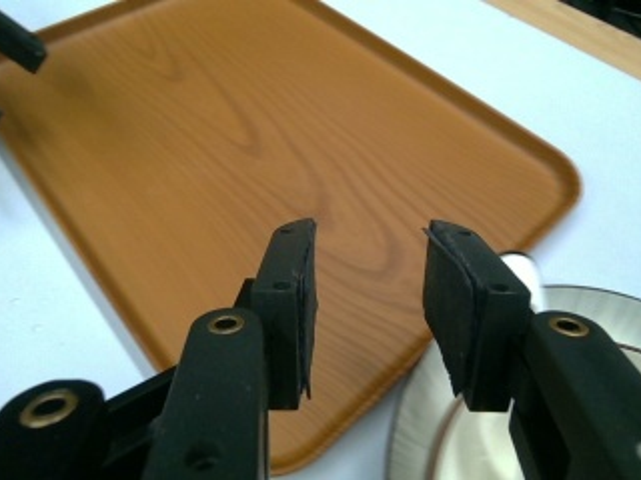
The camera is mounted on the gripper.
What's the camera depth reading for the spot at (535, 225)? -> 10.1 inches
What's the camera depth reading for the spot at (617, 405)? -> 2.1 inches
What's the camera depth reading for the spot at (597, 335)? -> 2.6 inches
What's the camera depth reading for the spot at (243, 321)? -> 2.8 inches
What's the camera depth reading for the spot at (205, 27)? -> 14.5 inches
What's the camera depth reading for the spot at (583, 173)? -> 11.1 inches
What's the depth to the spot at (411, 217)? -> 10.2 inches
Tell me the distance between the spot at (411, 217) and the spot at (243, 321). -> 7.9 inches
